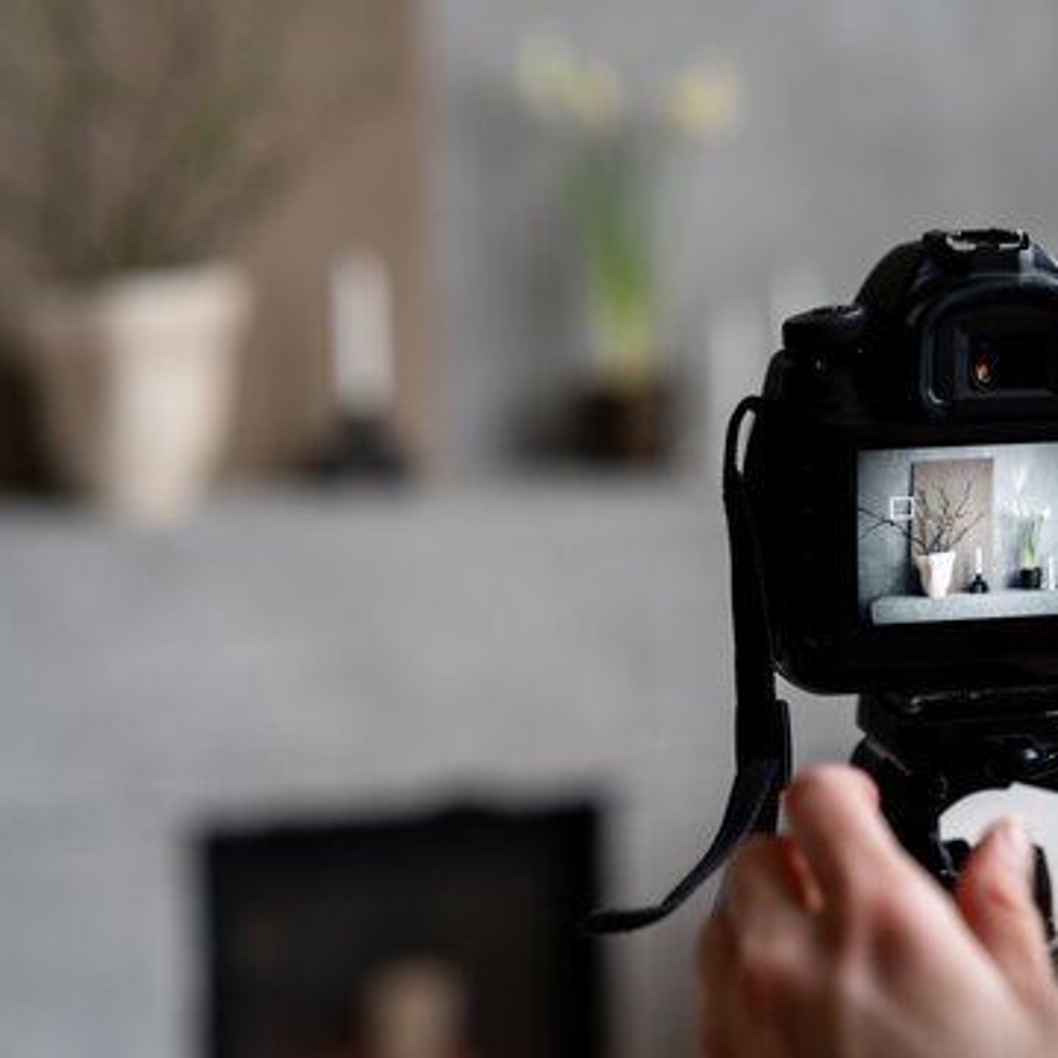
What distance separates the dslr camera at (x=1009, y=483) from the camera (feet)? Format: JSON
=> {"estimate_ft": 2.6}
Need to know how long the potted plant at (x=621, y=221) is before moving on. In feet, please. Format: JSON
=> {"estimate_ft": 0.9}
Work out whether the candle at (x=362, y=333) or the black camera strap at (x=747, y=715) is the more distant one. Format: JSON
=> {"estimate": "candle"}
